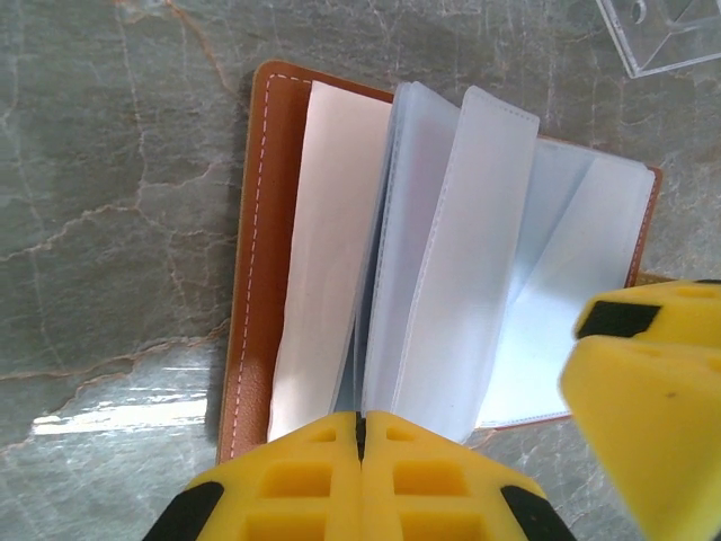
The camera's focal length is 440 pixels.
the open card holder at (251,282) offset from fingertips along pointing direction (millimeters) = 27
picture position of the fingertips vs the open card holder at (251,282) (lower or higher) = lower
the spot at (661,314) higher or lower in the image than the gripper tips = higher
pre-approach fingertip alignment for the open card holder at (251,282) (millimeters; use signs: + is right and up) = (-27, 23)
